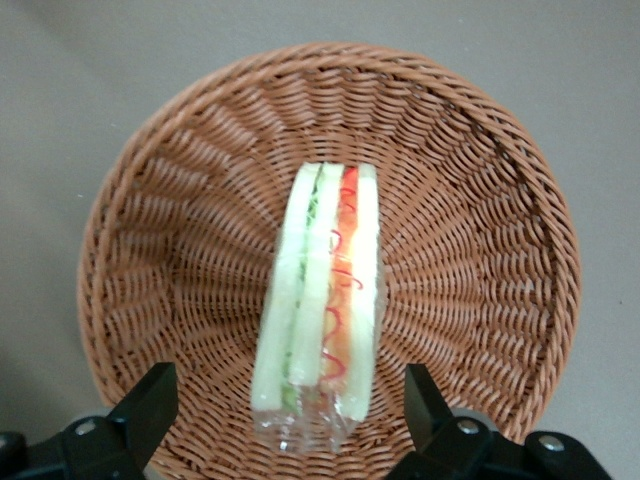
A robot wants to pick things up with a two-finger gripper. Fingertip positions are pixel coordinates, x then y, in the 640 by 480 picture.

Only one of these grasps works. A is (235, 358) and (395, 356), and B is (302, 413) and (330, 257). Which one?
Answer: A

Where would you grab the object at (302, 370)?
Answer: [[227, 331], [407, 331]]

